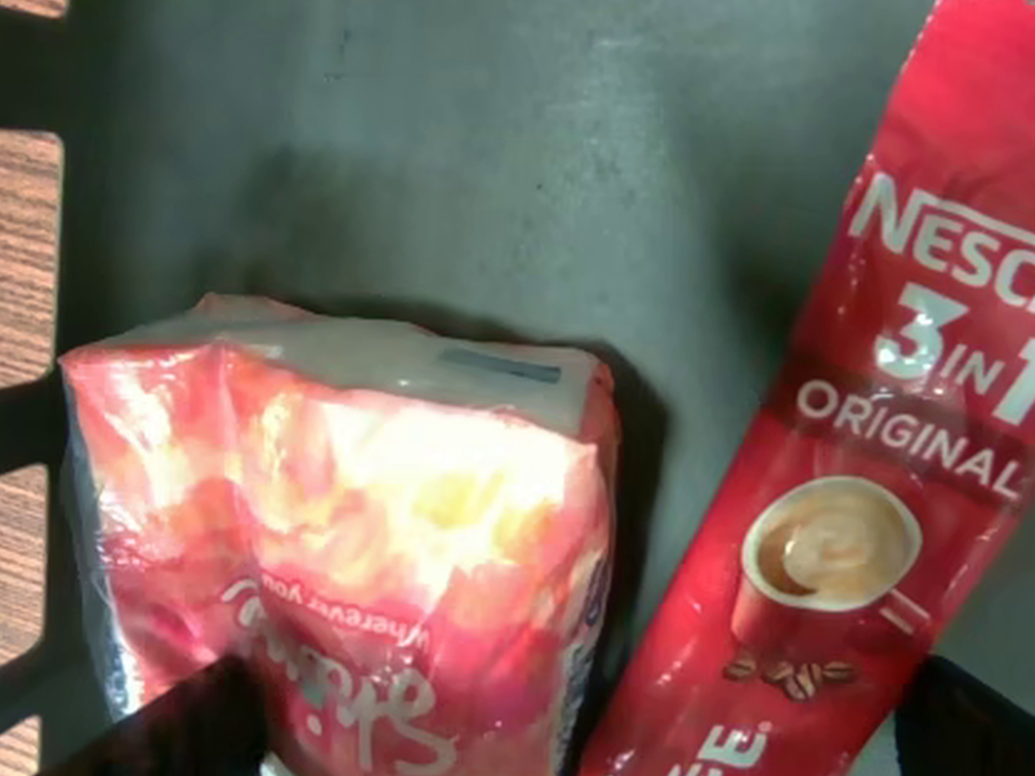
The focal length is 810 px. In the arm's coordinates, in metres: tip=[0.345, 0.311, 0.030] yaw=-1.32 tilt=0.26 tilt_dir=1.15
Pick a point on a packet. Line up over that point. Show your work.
Packet: pixel (342, 472)
Where the gripper would land: (578, 702)
Offset right in the image: about -0.022 m
Offset up in the image: about 0.031 m
Image right, in the arm's axes = (cos(yaw), sin(yaw)) = (cos(-1.32), sin(-1.32)) = (0.248, -0.969)
Image up, in the arm's axes = (-sin(yaw), cos(yaw)) = (0.969, 0.248)
Move = offset right * image right + offset up * image up = -0.022 * (0.248, -0.969) + 0.031 * (0.969, 0.248) = (0.025, 0.029) m
New position = tip + move = (0.345, 0.311) + (0.025, 0.029) = (0.370, 0.340) m
Distance to move = sqrt(0.025^2 + 0.029^2) = 0.038 m
Lined up before the move (within 0.02 m)? 0.038 >= 0.02, so no
